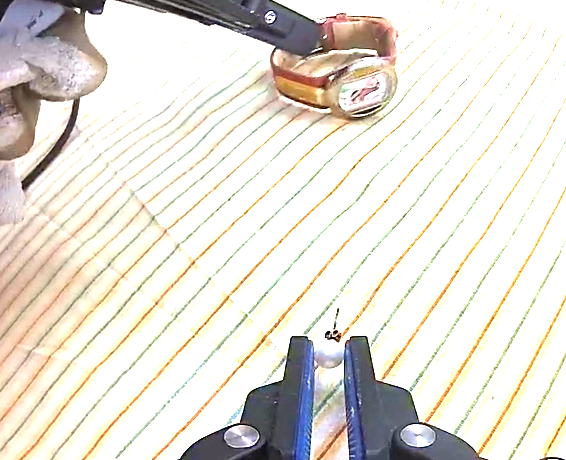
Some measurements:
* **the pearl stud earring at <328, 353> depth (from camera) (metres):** 0.13
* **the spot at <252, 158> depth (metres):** 0.18
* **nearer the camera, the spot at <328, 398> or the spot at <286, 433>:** spot at <286, 433>
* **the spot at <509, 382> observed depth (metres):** 0.12
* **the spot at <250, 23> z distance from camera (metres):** 0.13
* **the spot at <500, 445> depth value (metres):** 0.11
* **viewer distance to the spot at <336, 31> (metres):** 0.20
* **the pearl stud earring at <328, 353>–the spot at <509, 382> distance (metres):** 0.06
